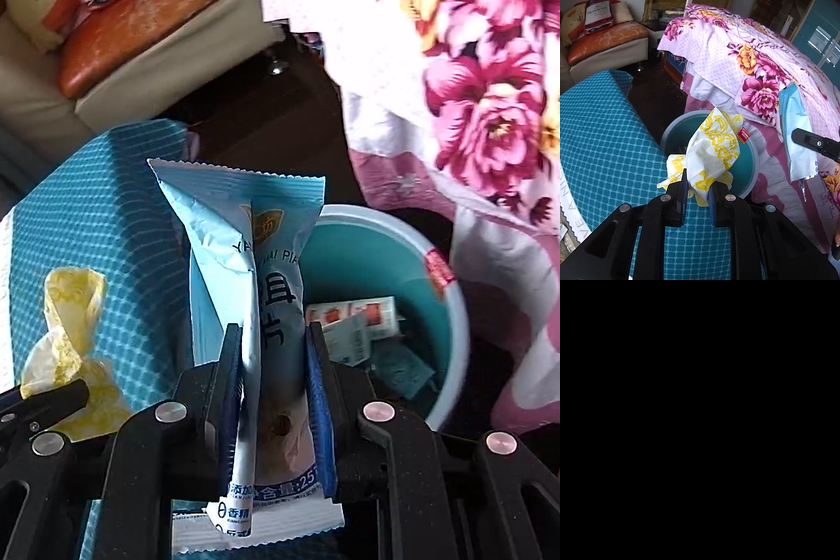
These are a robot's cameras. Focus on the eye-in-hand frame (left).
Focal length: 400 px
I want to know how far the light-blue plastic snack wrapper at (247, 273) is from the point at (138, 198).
approximately 353 millimetres
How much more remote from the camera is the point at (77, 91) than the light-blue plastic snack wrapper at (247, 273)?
approximately 842 millimetres
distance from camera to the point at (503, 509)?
approximately 52 millimetres
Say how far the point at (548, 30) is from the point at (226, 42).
approximately 1010 millimetres
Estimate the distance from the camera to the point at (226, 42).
approximately 985 millimetres
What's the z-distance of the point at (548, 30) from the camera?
approximately 178 millimetres
